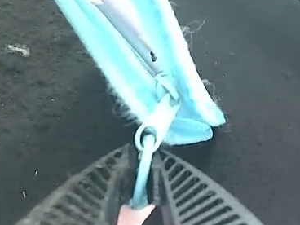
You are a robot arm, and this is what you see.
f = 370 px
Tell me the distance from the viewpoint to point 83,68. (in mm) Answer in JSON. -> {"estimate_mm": 293}
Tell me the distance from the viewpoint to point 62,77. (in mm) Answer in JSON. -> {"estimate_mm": 281}
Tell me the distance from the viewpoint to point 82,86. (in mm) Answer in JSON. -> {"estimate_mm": 284}
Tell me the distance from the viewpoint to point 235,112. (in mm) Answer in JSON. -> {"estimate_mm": 325}
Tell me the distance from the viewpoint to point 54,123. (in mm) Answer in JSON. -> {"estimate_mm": 261}
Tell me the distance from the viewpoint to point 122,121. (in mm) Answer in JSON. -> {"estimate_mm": 280}
